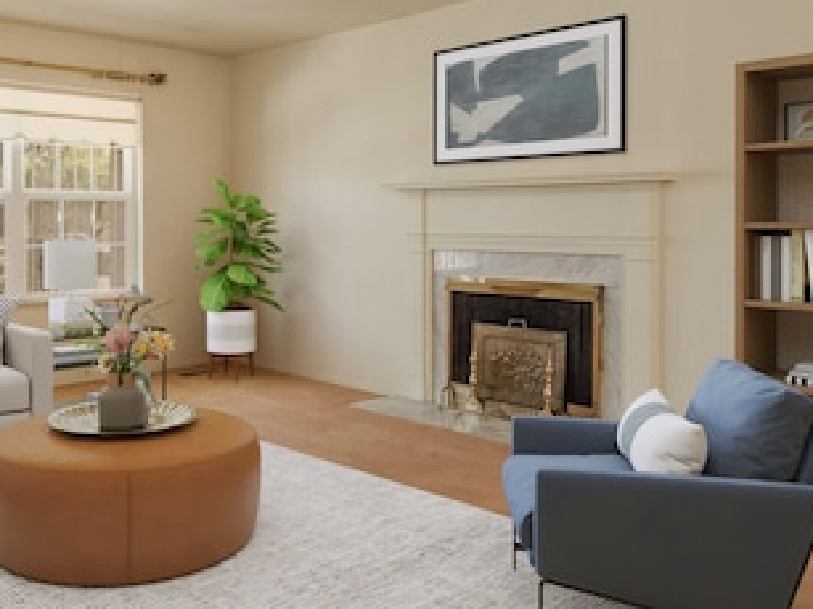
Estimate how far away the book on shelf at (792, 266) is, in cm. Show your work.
Opposite edges: (793, 230), (794, 302)
Actual size ≈ 31.9 cm
Size in the image = √((794 - 793)² + (302 - 230)²) = 72 px
Focal length ≈ 860 px
Distance = focal length · actual size / size in the image = 860 · 31.9 / 72 = 381.0 cm
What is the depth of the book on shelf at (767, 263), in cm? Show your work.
Opposite edges: (768, 234), (768, 301)
Actual size ≈ 30.5 cm
Size in the image = 301 - 234 = 67 px
Distance = focal length · actual size / size in the image = 860 · 30.5 / 67 = 391.5 cm
